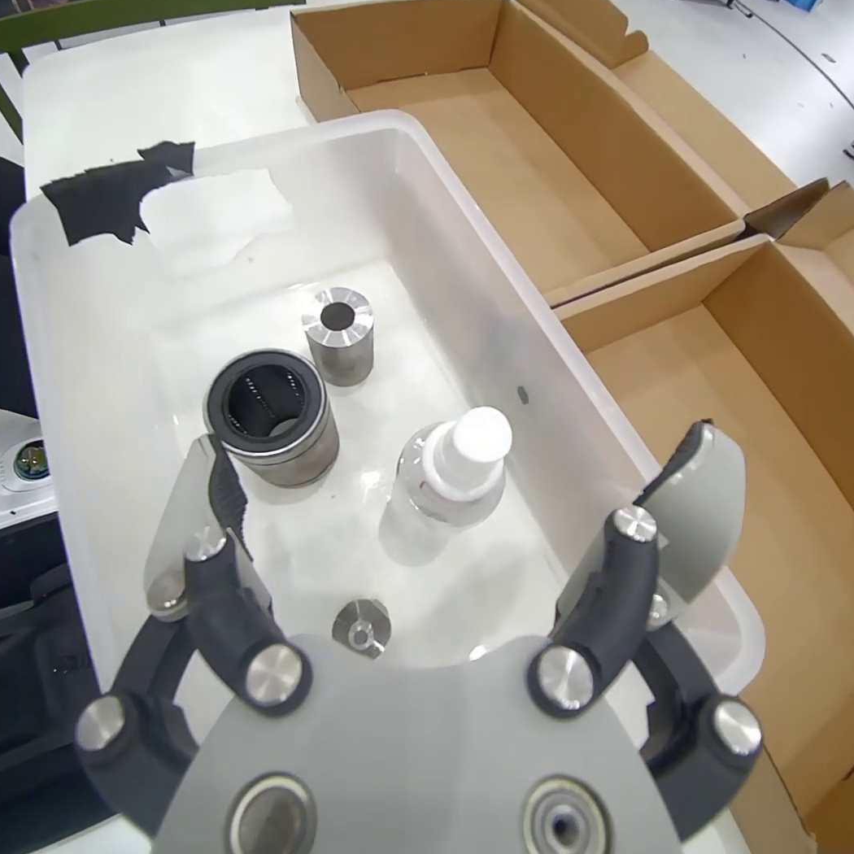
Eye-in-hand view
**Question:** Please tell me how long the smaller steel bushing located at (340, 338) is. In mm, please.
**Answer:** Roughly 58 mm at its longest.

**Question:** 20 mm wide hole, the smaller steel bushing located at (340, 338) pass or not
Return a boolean.
**Answer:** False

**Question:** Next: the smaller steel bushing located at (340, 338) or the small metal disc located at (359, 631), which is closer to the camera?
**Answer:** The small metal disc is the nearer one.

